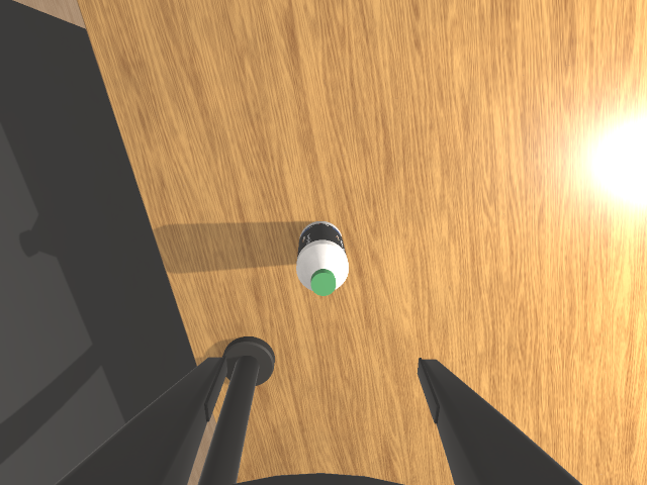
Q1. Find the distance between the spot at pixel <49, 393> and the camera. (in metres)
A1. ~0.681 metres

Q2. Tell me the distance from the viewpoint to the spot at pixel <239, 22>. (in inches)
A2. ~20.9 inches

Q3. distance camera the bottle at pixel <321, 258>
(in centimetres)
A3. ~49.1 centimetres

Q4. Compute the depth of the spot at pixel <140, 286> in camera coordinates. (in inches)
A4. ~41.3 inches

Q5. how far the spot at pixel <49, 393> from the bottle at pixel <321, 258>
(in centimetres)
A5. ~56.3 centimetres

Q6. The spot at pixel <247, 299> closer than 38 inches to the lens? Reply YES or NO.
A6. YES

